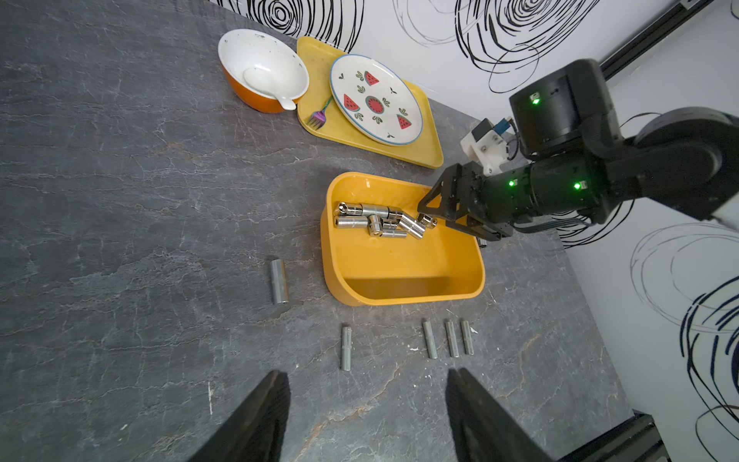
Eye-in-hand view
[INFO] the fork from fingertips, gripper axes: 8.2cm to the left; 5.2cm up; 39.6cm forward
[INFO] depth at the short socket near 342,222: 36.2cm
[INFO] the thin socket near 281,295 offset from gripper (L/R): 9.6cm to the left
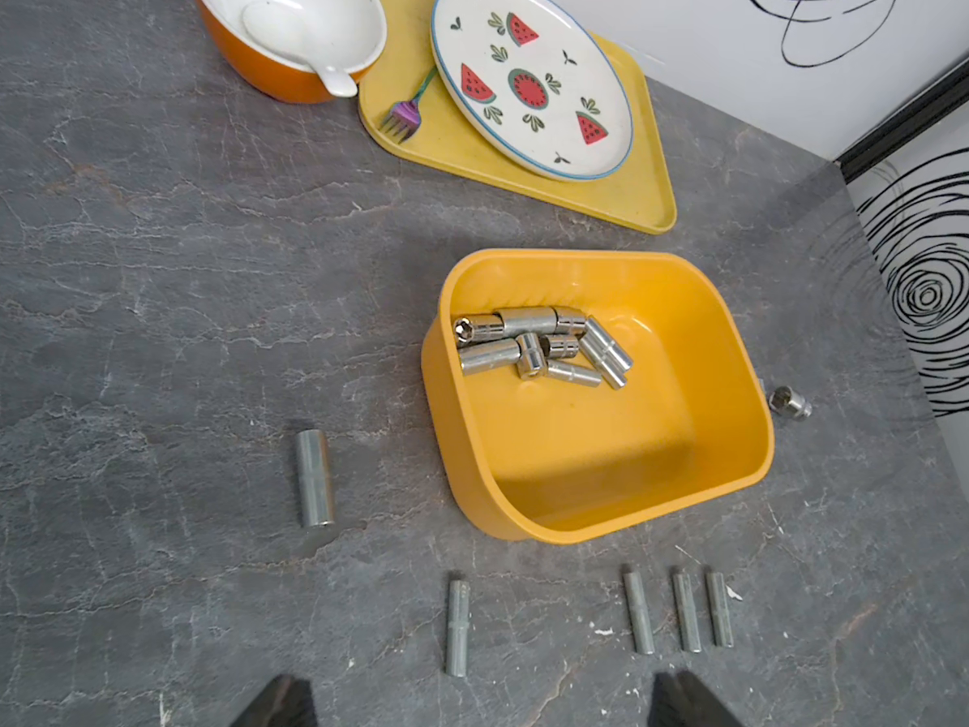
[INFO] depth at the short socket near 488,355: 35.4cm
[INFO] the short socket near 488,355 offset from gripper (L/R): 0.6cm to the right
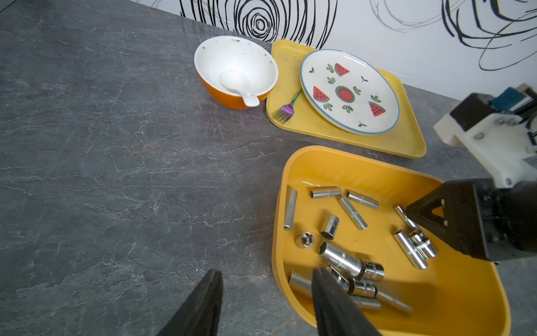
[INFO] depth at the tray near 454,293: 22.5cm
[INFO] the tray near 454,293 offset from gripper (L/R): 22.6cm to the right
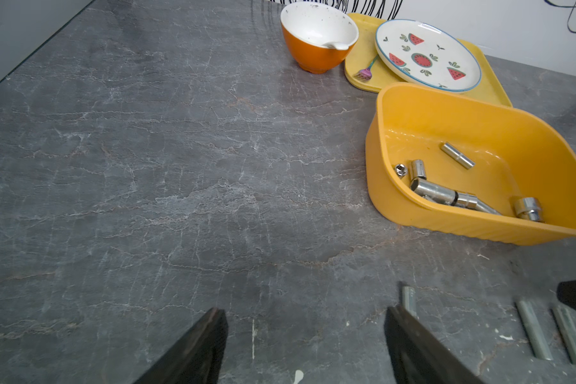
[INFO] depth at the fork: 35.4cm
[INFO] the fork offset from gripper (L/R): 9.7cm to the right
